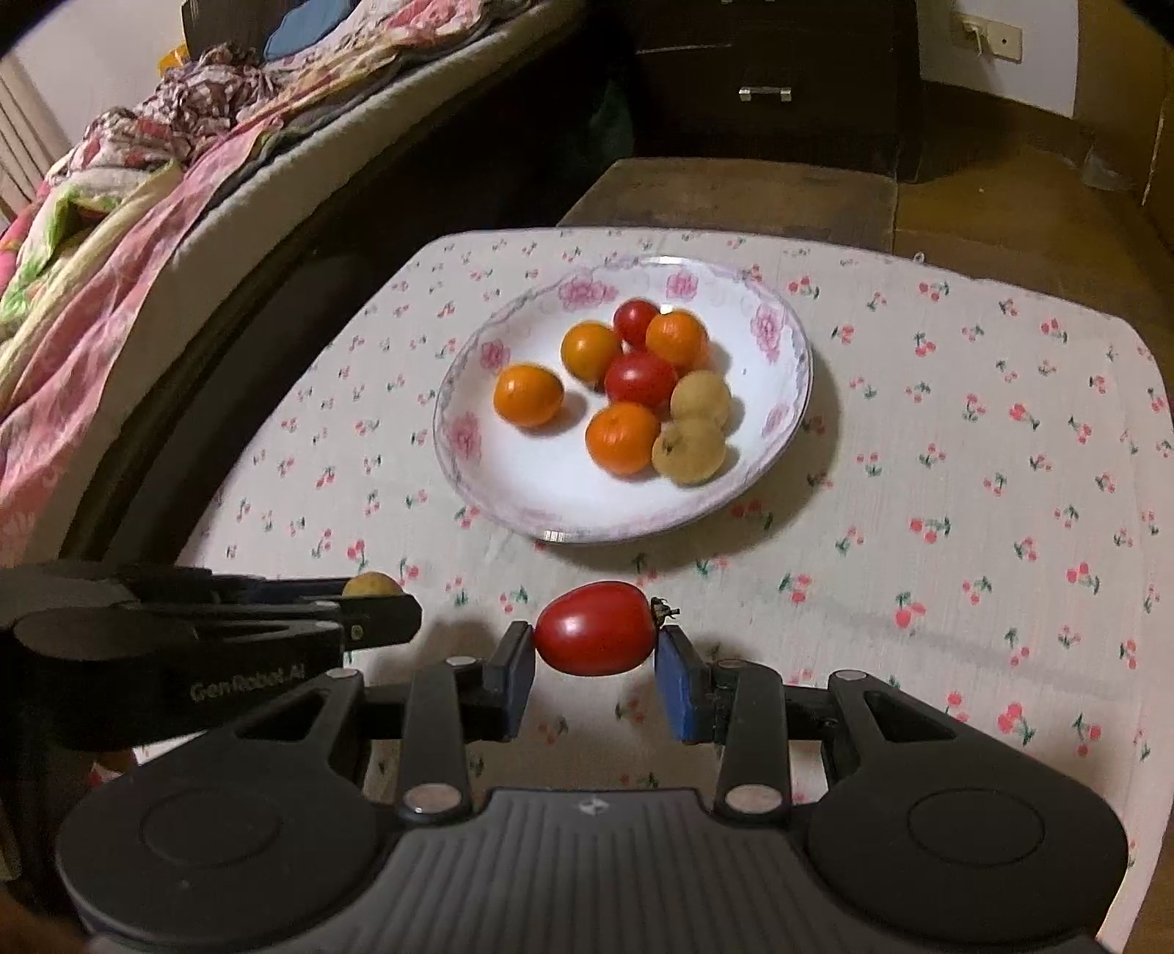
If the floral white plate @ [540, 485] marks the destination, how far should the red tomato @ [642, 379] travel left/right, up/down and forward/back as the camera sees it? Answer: 4.8 centimetres to the left, 4.9 centimetres down, 1.4 centimetres forward
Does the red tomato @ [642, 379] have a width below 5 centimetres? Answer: yep
